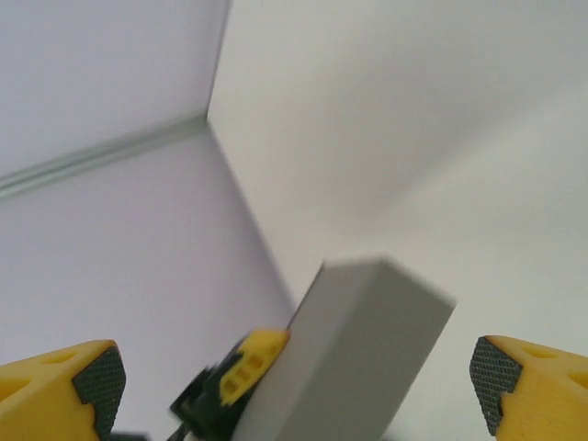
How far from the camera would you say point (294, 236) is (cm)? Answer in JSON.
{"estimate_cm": 60}

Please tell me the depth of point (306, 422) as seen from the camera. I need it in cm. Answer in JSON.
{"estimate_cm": 12}

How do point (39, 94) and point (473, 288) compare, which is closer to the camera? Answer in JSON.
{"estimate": "point (473, 288)"}

